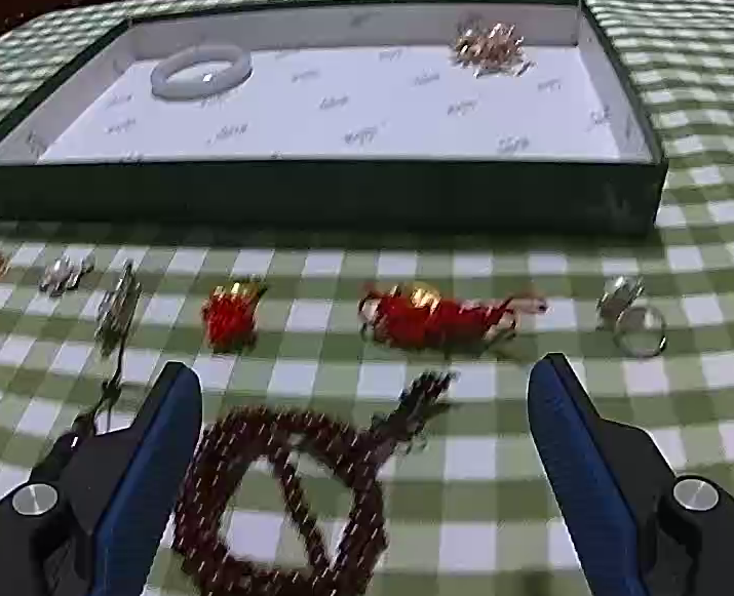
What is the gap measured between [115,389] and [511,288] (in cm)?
14.6

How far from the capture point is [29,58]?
19.03 inches

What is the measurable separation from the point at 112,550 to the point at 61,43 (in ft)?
2.071

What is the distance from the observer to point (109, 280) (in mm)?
248

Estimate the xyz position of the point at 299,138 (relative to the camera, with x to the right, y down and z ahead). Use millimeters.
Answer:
(-35, -82, 317)

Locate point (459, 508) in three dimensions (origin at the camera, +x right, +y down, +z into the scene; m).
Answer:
(0.025, 0.059, 0.166)

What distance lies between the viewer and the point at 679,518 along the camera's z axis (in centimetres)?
6.8

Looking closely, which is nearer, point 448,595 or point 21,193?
point 448,595

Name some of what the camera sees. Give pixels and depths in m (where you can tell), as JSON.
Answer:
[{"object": "longer red ornament", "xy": [440, 315], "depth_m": 0.206}, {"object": "dark bead necklace", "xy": [281, 539]}, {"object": "pale bangle", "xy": [201, 69]}, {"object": "silver ring", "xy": [632, 318]}, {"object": "dark green tray", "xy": [317, 200], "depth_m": 0.248}, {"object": "small red ornament", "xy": [232, 315], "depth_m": 0.215}]

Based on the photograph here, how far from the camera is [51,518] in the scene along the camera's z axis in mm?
68

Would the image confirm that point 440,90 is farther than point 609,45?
Yes

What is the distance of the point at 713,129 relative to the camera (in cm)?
29.4

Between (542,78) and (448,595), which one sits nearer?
(448,595)

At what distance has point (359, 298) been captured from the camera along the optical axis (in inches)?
9.07

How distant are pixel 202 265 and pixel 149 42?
0.260 m

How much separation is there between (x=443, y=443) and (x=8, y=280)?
7.97 inches

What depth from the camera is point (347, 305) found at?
0.228m

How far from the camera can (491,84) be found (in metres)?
0.345
